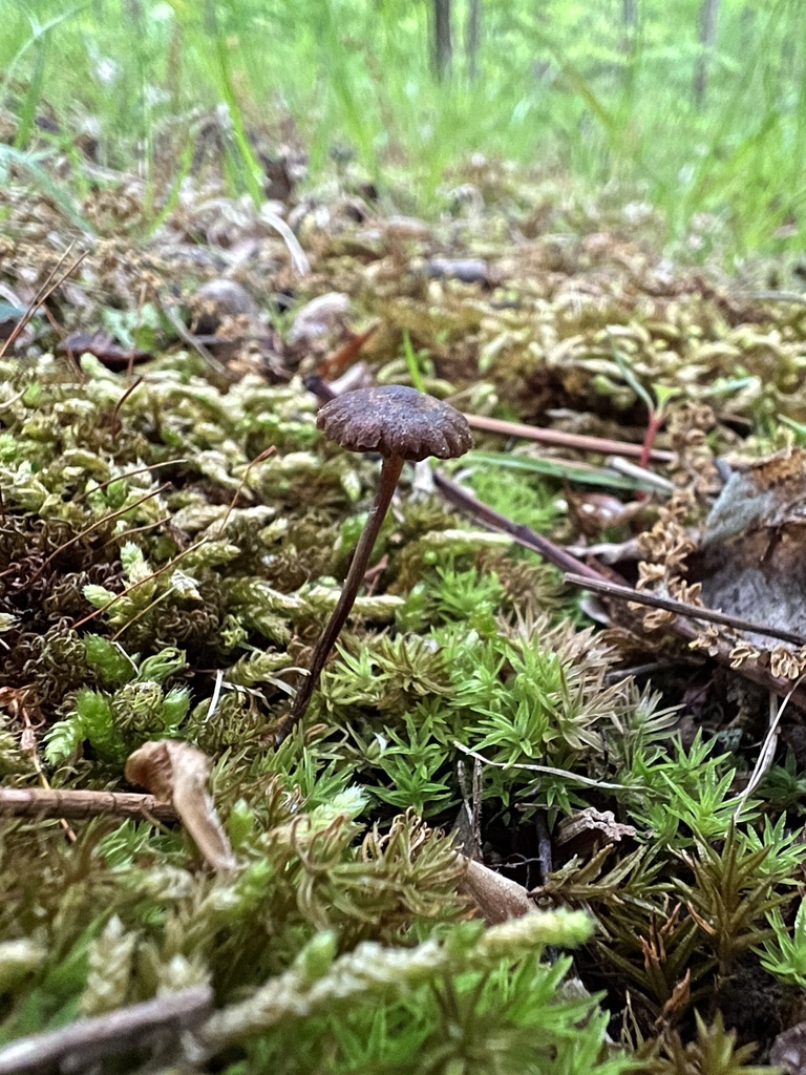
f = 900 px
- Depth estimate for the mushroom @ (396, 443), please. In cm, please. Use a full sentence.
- The camera is separated from the mushroom @ (396, 443) by 9.1 centimeters.
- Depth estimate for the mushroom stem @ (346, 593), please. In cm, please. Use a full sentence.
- The camera is separated from the mushroom stem @ (346, 593) by 9.8 centimeters.
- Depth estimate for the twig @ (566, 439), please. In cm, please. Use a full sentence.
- The camera is separated from the twig @ (566, 439) by 15.7 centimeters.
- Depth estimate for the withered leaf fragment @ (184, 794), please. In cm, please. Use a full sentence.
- The camera is separated from the withered leaf fragment @ (184, 794) by 7.3 centimeters.
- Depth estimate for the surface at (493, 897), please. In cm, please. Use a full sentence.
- The camera is separated from the surface at (493, 897) by 8.4 centimeters.
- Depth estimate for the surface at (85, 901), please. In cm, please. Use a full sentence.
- The camera is separated from the surface at (85, 901) by 6.8 centimeters.
